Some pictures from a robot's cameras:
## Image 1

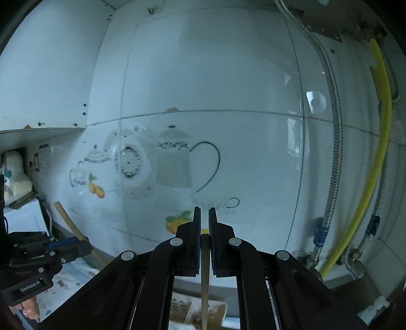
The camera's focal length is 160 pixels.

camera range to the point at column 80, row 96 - 10.0 inches
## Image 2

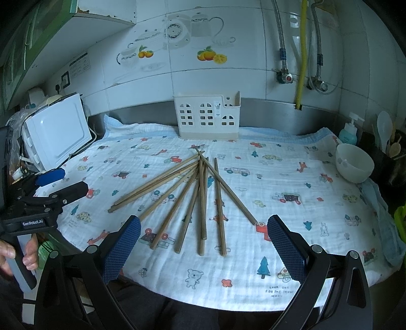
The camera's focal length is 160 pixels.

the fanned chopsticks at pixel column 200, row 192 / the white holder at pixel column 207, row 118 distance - 9.6 inches
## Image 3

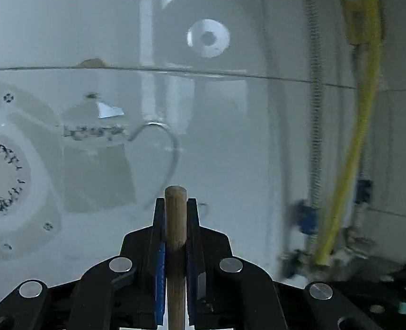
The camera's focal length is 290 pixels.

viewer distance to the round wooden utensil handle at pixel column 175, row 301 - 4.0 inches
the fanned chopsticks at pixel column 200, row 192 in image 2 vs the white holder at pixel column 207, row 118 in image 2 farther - the white holder
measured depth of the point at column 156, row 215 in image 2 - 10.0 inches
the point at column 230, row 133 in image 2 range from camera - 18.0 inches
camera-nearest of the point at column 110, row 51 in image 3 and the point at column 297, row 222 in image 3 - the point at column 110, row 51 in image 3
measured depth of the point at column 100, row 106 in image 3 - 9.2 inches
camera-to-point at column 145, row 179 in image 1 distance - 10.8 inches
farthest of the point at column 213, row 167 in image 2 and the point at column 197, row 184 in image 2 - the point at column 213, row 167 in image 2
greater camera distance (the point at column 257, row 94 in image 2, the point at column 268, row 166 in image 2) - the point at column 257, row 94 in image 2
